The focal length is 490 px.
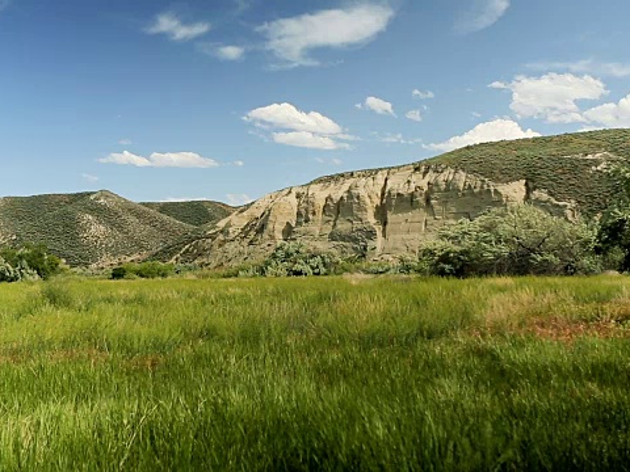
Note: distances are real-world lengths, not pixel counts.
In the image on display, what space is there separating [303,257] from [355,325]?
3994cm

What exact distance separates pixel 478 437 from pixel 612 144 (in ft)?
198

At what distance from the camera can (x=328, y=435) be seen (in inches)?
89.8

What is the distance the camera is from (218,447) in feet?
7.72

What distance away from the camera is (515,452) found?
6.60 feet

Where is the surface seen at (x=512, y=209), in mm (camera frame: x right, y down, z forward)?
(11391, -1550, 28207)

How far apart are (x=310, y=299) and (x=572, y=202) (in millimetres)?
40764

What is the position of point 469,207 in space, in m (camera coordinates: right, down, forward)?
(15.81, -2.89, 50.08)

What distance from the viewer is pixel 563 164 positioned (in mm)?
50522

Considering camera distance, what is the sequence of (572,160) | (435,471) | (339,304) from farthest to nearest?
(572,160)
(339,304)
(435,471)

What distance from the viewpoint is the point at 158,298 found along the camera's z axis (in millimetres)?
13065

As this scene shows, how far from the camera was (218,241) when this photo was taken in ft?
213

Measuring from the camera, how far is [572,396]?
10.1 feet

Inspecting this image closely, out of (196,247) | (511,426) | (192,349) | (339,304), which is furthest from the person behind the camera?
(196,247)

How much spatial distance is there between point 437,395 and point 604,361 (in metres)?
1.97

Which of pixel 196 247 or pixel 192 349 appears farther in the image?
pixel 196 247

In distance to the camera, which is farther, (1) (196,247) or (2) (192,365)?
(1) (196,247)

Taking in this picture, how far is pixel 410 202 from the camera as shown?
181ft

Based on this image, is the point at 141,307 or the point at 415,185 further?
the point at 415,185

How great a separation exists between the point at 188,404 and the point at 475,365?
8.25 ft

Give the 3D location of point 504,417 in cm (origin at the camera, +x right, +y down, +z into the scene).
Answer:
(97, 93, 249)

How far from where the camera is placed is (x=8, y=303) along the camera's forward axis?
11.2 metres

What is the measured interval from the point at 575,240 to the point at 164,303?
21.9 metres
